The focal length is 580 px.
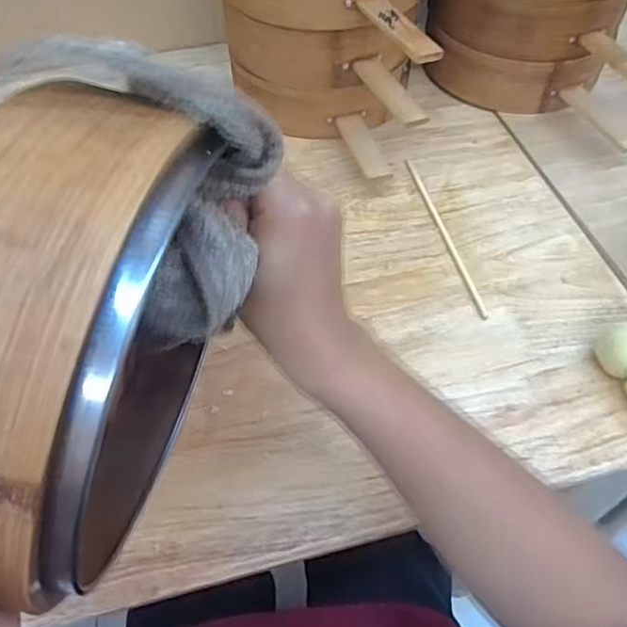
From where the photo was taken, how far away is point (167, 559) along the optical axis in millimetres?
382

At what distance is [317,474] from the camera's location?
0.412m

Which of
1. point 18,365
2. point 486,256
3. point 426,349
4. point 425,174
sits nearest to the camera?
point 18,365

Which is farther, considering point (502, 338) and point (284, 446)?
point (502, 338)

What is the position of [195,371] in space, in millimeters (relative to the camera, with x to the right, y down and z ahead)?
(-69, 33, 343)

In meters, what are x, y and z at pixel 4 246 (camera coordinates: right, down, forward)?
(-0.085, -0.019, 0.156)

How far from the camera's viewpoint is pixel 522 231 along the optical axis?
52.9cm

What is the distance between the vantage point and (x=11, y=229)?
15.8cm

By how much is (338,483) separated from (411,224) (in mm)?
244

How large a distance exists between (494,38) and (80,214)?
1.735ft

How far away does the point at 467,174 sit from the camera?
57.5 cm

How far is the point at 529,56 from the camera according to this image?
0.564m

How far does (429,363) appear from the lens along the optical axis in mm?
460

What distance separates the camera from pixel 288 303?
277 mm

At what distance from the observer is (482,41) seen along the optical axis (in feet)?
1.867

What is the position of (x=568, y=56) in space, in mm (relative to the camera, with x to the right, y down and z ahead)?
(252, -256, 564)

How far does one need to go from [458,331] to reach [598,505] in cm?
50.4

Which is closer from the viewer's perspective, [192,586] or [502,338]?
[192,586]

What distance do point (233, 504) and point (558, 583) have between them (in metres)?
0.202

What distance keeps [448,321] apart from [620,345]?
0.124 m

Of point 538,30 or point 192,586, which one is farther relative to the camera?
point 538,30

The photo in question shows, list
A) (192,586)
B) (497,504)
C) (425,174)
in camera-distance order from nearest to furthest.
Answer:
1. (497,504)
2. (192,586)
3. (425,174)

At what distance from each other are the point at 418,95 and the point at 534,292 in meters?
0.282
